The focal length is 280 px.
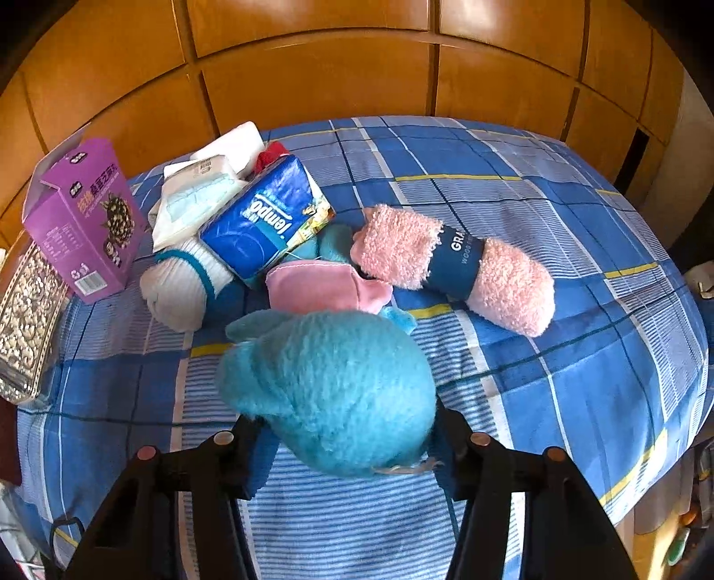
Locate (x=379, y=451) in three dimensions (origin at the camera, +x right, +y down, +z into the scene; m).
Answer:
(0.009, 0.043, 0.077)

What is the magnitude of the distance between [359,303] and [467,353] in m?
0.067

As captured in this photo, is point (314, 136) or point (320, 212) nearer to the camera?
point (320, 212)

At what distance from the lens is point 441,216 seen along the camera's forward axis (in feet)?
0.697

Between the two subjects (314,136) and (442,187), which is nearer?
(442,187)

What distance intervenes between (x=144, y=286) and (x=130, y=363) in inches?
2.45

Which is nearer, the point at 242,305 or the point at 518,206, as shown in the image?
the point at 242,305

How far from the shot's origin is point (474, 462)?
0.068 m

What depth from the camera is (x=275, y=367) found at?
0.079 m

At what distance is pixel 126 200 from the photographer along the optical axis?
0.607ft

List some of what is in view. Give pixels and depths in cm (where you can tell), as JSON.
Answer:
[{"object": "blue checked bedspread", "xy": [558, 276], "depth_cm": 17.1}, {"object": "checked bed", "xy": [558, 312]}]

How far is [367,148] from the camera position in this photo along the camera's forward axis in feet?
0.941

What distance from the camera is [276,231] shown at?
15.3 cm

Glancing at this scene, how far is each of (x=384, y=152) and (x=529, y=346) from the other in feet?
0.853

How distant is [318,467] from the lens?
8.0 cm

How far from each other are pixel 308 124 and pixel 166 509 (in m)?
0.463

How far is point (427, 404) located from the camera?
83 millimetres

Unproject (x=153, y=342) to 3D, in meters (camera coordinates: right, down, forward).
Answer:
(-0.137, 0.022, 0.154)
